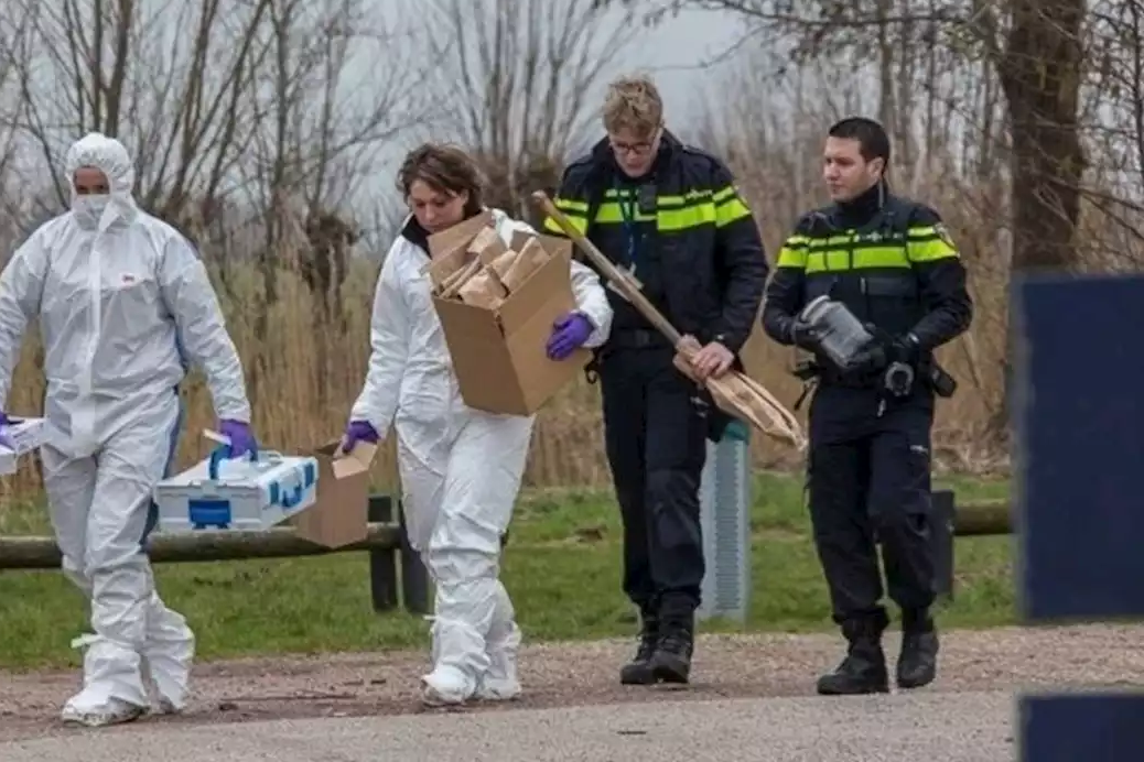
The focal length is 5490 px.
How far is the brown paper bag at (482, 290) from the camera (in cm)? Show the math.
Edges: (465, 303), (497, 276)
Real span ≈ 12.2 cm
Apparent span = √((497 − 465)² + (303 − 276)²) = 42 px
Distance from the camera = focal length × real span / apparent span = 5490 × 12.2 / 42 = 1594.7 cm
